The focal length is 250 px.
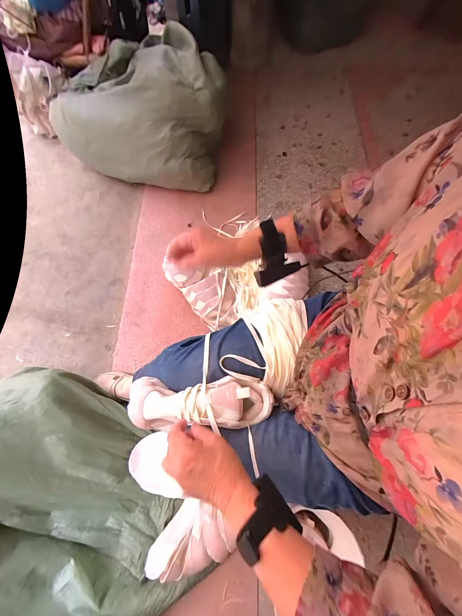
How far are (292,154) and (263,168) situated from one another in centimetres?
17.2

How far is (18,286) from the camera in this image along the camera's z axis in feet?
3.468

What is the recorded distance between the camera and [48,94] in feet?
3.747

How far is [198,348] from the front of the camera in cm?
46.9

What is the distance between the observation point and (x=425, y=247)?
0.585 feet

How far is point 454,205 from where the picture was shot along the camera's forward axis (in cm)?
17.1

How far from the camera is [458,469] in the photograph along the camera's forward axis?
0.147 meters

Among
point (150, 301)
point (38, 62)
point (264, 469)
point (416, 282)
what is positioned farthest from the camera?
point (38, 62)

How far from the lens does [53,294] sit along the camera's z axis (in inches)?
39.48

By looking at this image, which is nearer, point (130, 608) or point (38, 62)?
point (130, 608)

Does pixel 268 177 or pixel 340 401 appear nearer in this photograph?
pixel 340 401

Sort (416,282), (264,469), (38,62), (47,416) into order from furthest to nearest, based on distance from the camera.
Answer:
(38,62) > (47,416) > (264,469) > (416,282)

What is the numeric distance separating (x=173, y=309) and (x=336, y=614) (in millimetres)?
841

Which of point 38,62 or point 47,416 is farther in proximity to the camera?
point 38,62

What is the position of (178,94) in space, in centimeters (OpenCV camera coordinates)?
(-18.0, -73.6, 85.6)

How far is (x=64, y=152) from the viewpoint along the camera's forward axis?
49.55 inches

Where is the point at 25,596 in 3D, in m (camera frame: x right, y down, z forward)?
(-0.472, 0.662, 0.571)

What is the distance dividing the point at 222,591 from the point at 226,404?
27.14 inches

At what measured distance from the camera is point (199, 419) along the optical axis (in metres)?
0.392

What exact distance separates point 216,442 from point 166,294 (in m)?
0.737

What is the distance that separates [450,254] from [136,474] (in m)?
0.822

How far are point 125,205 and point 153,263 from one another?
1.173 feet

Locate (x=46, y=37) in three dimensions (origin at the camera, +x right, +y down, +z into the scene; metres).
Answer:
(-0.774, -1.134, 1.042)
